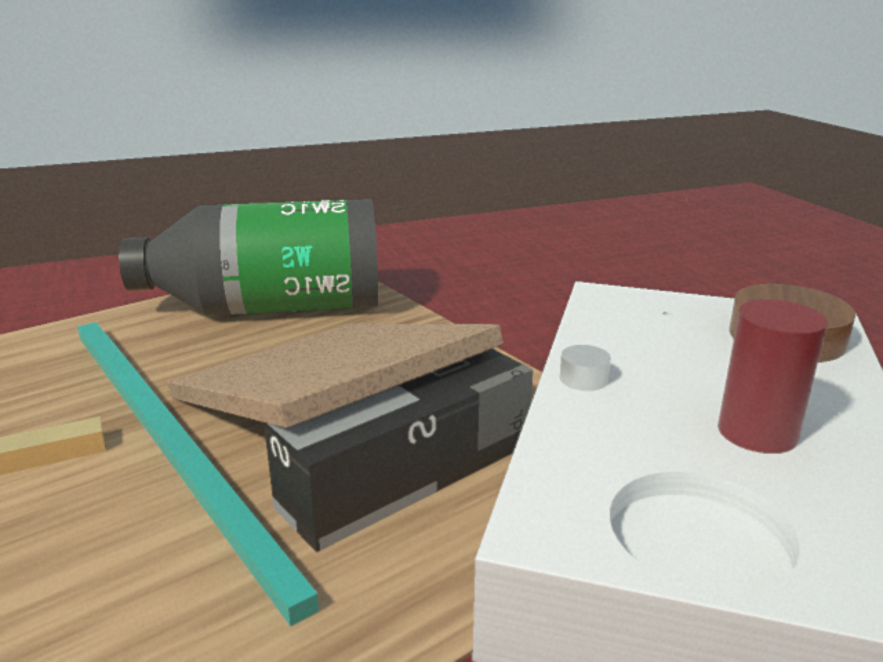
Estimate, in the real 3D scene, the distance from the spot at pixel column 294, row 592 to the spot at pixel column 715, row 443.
~15.1 cm
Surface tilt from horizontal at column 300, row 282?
~83 deg
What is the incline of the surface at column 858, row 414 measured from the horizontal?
~0 deg
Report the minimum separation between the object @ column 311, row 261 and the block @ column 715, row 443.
~11.0 cm
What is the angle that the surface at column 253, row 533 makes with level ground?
~0 deg
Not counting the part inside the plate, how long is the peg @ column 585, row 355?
~1.1 cm
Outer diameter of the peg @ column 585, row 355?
~1.9 cm
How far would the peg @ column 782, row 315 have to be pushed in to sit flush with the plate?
~4.6 cm
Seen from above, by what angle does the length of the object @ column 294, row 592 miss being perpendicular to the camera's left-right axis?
~37 deg
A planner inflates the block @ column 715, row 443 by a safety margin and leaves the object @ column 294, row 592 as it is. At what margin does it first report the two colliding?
~5.2 cm
